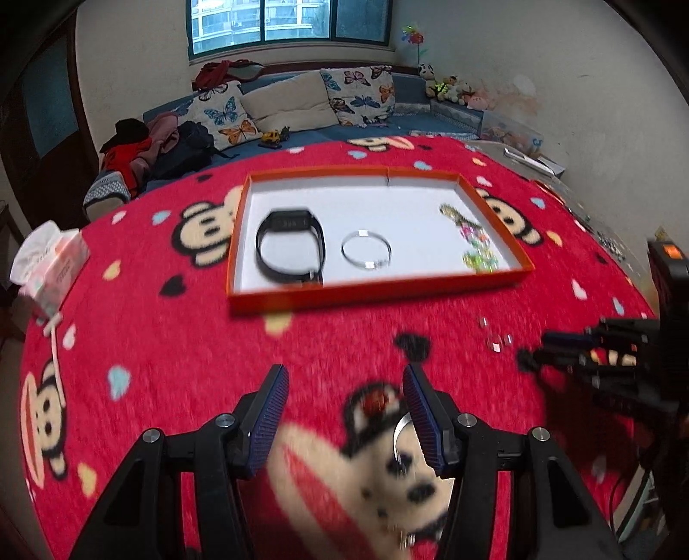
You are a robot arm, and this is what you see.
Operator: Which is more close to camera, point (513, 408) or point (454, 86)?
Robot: Point (513, 408).
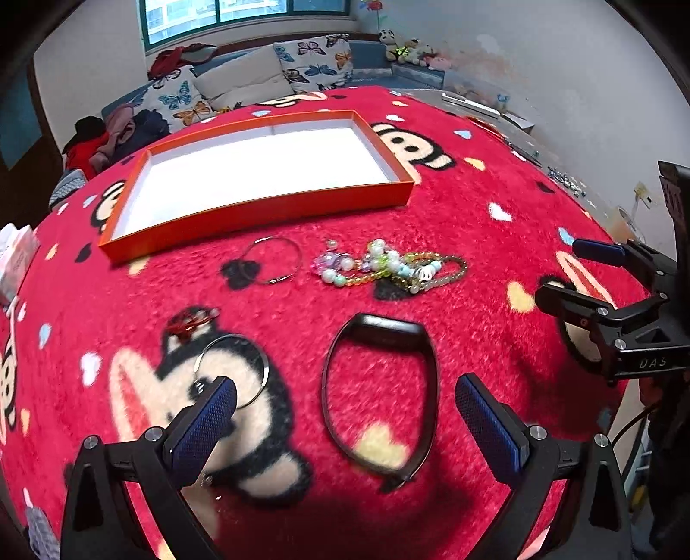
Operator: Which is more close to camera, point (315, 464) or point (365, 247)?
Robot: Point (315, 464).
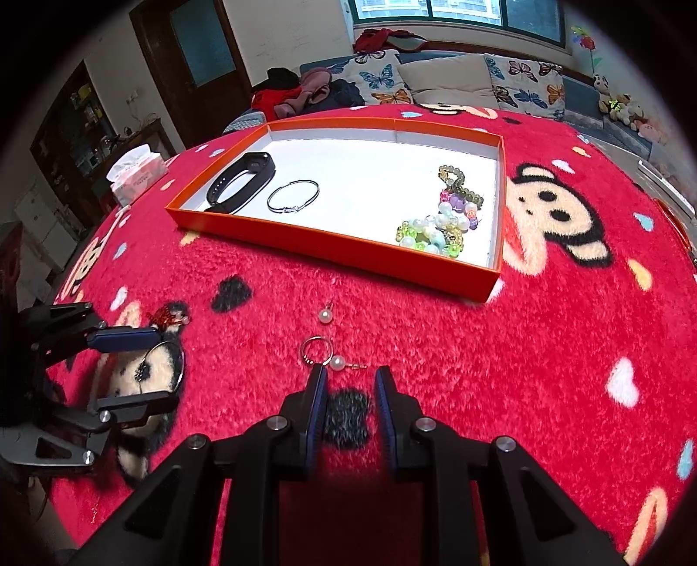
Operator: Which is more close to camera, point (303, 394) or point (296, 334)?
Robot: Point (303, 394).
